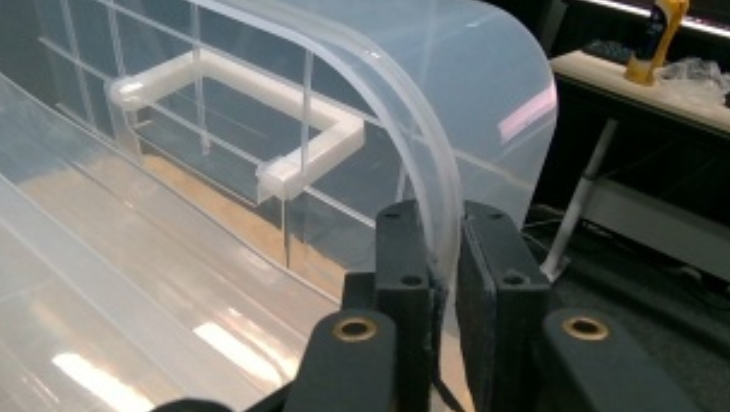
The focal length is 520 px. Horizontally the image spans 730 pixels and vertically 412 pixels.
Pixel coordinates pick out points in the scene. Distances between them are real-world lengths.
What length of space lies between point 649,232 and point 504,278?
5.211ft

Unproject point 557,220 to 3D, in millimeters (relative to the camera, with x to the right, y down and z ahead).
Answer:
(703, 53, 1862)

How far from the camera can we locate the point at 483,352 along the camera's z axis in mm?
81

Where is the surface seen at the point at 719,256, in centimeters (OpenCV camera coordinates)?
(96.6, 13.8, 136.1)

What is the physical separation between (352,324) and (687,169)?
1751 mm

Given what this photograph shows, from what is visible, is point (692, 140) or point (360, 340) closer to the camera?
point (360, 340)

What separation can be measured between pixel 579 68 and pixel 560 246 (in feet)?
2.256

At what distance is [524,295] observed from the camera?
0.076 metres

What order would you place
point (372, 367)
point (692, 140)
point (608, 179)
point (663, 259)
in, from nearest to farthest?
point (372, 367)
point (692, 140)
point (608, 179)
point (663, 259)

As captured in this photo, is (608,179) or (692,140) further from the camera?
(608,179)

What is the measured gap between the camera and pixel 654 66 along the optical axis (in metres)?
1.033

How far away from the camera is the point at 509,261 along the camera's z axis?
0.084 meters

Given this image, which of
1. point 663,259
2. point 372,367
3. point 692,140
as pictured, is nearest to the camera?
point 372,367

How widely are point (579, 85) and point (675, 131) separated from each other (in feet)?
0.605

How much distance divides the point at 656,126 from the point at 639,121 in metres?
0.029

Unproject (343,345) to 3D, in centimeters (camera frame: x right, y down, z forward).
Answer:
(-0.3, 1.8, 6.9)

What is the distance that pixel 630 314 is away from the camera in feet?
5.059

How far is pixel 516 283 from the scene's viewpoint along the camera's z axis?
0.261 ft

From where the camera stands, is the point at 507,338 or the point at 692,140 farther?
the point at 692,140

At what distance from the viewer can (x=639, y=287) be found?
1.664 metres

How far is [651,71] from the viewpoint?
3.388ft

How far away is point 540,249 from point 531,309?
179.6 centimetres

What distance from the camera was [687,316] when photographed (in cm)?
157.0
